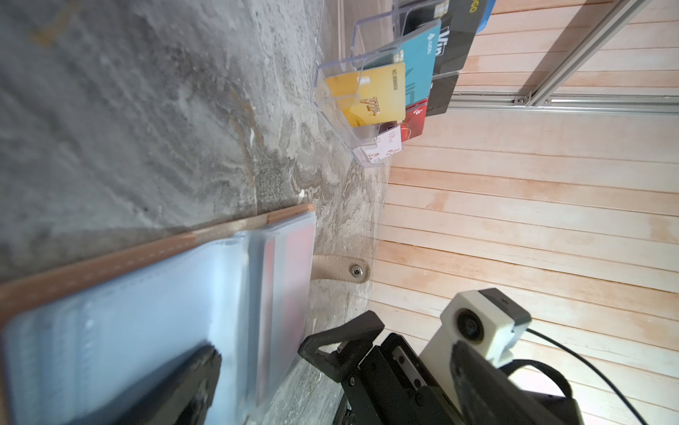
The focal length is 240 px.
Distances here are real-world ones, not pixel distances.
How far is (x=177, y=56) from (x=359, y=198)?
300mm

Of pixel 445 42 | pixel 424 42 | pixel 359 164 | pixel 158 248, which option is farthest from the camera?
pixel 359 164

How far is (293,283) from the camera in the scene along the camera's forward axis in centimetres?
14.3

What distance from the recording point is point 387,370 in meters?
0.205

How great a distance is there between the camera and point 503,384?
0.222ft

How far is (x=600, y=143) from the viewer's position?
670 mm

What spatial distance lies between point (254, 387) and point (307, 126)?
0.468ft

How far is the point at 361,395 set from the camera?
0.205 meters

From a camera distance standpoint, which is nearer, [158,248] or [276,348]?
[158,248]

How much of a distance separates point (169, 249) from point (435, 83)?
268 mm

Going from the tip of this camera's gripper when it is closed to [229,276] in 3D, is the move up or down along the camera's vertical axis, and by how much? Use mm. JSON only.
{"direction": "up", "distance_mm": 30}

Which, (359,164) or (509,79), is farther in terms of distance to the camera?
(509,79)

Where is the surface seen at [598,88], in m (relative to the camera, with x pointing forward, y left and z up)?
(0.629, -0.703, 0.323)

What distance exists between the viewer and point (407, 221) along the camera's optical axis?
81.3cm

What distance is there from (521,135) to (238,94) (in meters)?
0.898

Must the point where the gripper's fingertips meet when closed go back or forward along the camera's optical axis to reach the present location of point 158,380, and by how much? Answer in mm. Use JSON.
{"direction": "back", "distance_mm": 21}

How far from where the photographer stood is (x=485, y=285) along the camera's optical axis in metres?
0.749

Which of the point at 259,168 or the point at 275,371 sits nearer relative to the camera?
the point at 259,168

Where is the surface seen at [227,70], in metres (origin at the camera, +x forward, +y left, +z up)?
(0.090, 0.039, 0.052)

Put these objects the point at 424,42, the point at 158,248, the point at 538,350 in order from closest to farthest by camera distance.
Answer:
the point at 158,248 < the point at 424,42 < the point at 538,350

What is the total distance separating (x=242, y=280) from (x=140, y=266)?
0.128ft

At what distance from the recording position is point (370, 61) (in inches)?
6.02

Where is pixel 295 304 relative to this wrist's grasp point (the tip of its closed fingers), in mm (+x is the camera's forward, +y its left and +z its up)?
(57, 22, 0)

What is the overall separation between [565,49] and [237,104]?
0.782 meters

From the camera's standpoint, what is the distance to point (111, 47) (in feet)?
0.186

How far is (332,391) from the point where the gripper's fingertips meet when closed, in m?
0.353

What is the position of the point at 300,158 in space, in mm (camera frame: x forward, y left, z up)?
(156, 21, 36)
